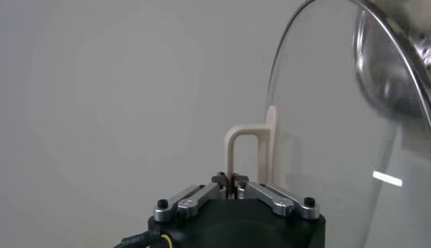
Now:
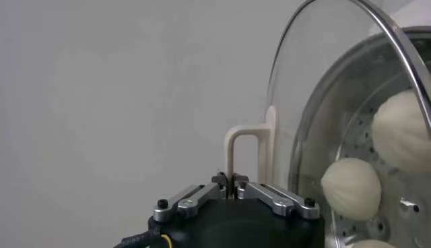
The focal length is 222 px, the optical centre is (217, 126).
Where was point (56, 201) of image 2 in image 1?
[98, 90]
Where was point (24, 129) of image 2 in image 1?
[64, 12]
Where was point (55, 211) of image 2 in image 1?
[98, 100]
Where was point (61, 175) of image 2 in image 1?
[102, 62]
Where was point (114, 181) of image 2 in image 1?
[155, 68]
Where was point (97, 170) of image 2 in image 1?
[137, 56]
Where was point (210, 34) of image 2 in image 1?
out of view
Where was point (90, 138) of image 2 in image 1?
[130, 21]
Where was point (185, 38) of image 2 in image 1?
out of view
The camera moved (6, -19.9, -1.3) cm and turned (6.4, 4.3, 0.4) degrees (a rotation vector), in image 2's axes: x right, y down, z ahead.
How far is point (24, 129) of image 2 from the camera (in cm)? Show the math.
In image 1: (64, 12)
Lens distortion: small
With the camera's turn undone = (64, 12) rotated by (-6.4, -4.3, -0.4) degrees = (46, 38)
Disparity in y = 38 - 129 = -91 px
Pixels from centre = 38 - 126 = -88 px
Depth = (focal length * move down - pixels from centre * move ahead) / disparity = (222 * (-19.9) - (-88) * (-1.3)) / (-91) = (-4417.8 - 114.4) / (-91) = -4532.2 / (-91) = 49.8 cm
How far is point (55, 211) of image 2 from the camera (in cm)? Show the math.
In image 1: (98, 100)
Lens distortion: small
With the camera's turn undone = (98, 100) rotated by (-6.4, -4.3, -0.4) degrees = (76, 125)
Disparity in y = 125 - 211 = -86 px
Pixels from centre = 125 - 126 = -1 px
Depth = (focal length * move down - pixels from centre * move ahead) / disparity = (222 * (-19.9) - (-1) * (-1.3)) / (-86) = (-4417.8 - 1.3) / (-86) = -4419.1 / (-86) = 51.4 cm
